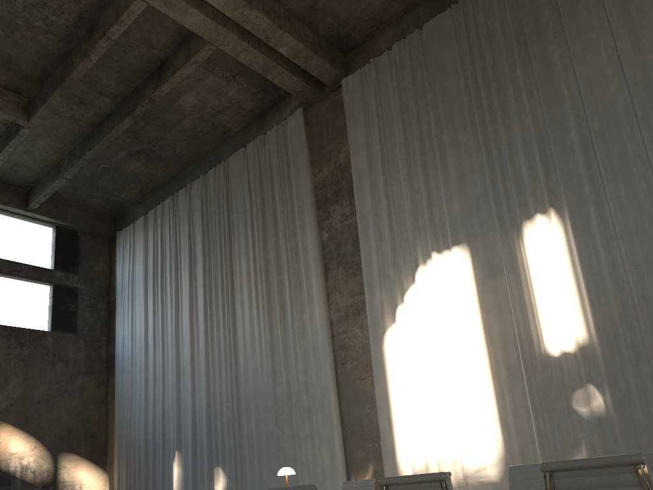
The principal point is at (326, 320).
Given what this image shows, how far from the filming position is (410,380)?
9.06 metres

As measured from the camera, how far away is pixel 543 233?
26.0 ft

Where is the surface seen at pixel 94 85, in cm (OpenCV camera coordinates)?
(-482, -489, 1162)

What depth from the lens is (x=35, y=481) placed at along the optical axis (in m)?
13.9

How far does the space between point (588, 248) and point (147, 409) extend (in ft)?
35.5

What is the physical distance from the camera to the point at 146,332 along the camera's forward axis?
14.6m

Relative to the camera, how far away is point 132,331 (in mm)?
15116

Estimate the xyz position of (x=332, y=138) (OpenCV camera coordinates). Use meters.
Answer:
(0.12, -3.70, 11.35)

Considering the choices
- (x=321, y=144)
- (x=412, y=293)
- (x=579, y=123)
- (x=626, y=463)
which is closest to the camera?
(x=626, y=463)

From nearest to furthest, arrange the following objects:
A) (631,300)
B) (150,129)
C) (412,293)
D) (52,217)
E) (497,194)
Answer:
(631,300)
(497,194)
(412,293)
(150,129)
(52,217)

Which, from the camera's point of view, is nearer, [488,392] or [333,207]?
[488,392]

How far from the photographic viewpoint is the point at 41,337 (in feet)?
48.8

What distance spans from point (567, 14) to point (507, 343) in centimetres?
488

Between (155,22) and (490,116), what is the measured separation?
20.6 feet

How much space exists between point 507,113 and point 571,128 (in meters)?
1.10

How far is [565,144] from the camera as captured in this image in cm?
794

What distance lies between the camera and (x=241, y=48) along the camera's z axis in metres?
10.3

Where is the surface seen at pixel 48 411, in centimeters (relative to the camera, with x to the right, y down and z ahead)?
(-720, 234, 1454)

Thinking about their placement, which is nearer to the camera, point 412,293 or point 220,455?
point 412,293

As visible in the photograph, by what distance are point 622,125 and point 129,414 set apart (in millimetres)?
12516

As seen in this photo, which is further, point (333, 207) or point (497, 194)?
point (333, 207)

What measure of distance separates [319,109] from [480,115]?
158 inches

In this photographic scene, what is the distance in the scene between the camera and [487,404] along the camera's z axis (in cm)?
813
